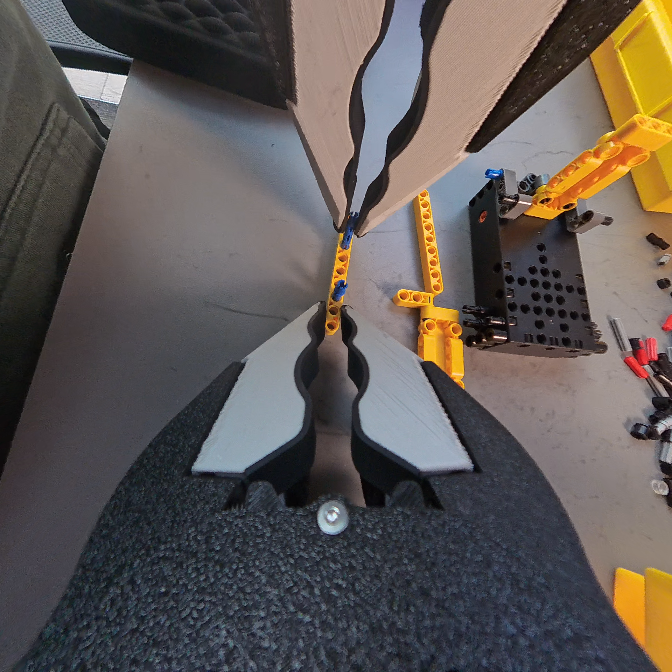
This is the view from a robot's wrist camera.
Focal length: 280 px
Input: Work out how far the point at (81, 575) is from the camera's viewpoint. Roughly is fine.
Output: 5 cm
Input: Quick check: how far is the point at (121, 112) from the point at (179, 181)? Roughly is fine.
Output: 5 cm
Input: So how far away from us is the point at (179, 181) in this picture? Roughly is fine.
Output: 16 cm
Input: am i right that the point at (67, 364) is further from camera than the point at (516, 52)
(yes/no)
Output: yes
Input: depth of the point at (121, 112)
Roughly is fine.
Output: 16 cm
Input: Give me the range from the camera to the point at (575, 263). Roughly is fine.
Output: 17 cm
